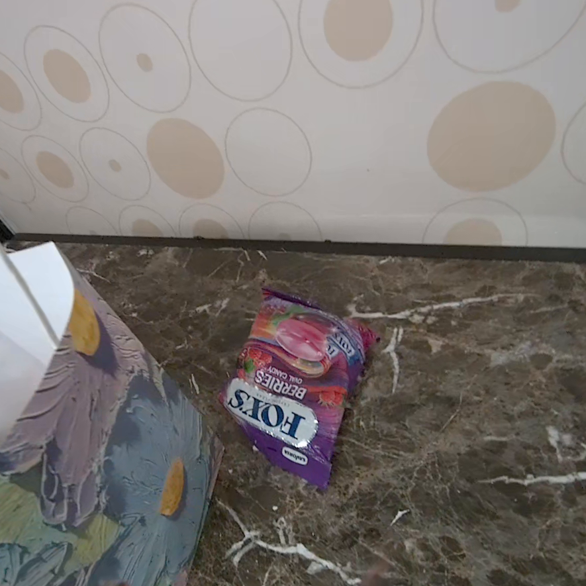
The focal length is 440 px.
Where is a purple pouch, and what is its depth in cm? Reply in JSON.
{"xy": [303, 353], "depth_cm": 41.4}
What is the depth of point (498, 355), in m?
0.401
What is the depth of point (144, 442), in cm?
26.4
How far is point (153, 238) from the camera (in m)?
0.677
